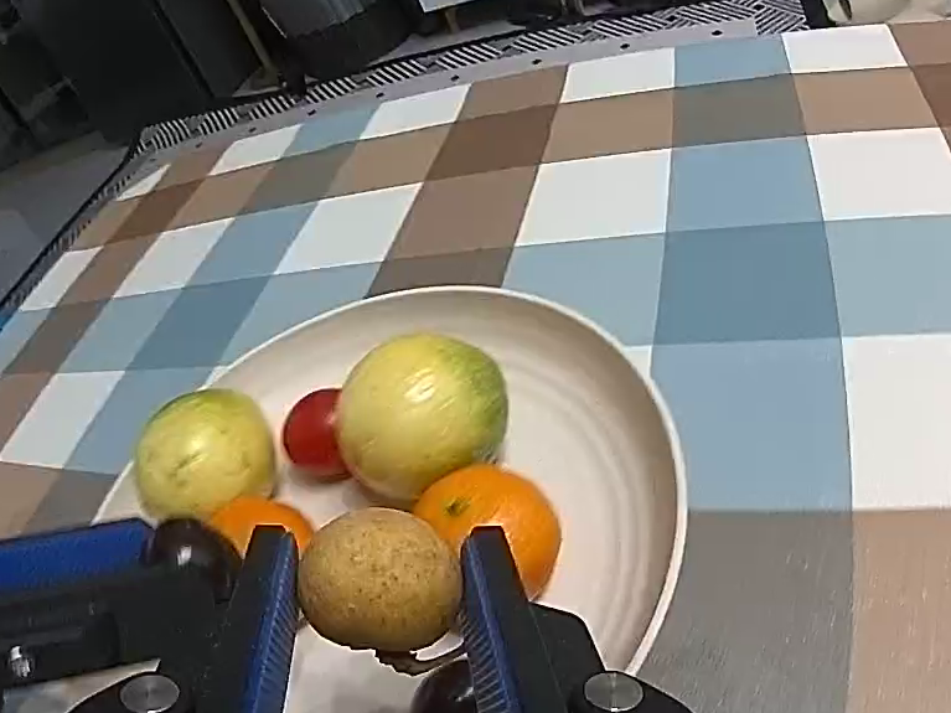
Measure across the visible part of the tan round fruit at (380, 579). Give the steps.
Actual span ≈ 2.4 cm
Edges: (380, 509), (380, 652)
Span in pixels = 652 − 509 = 143 px
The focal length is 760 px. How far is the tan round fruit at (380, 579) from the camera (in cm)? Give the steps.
Depth = focal length × actual span ÷ span in pixels = 760 × 2.4 ÷ 143 = 12.8 cm
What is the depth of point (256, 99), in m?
2.096
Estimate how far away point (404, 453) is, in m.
0.209
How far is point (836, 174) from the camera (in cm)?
26.9
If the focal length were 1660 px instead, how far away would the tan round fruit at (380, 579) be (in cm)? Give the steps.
Depth = focal length × actual span ÷ span in pixels = 1660 × 2.4 ÷ 143 = 27.9 cm
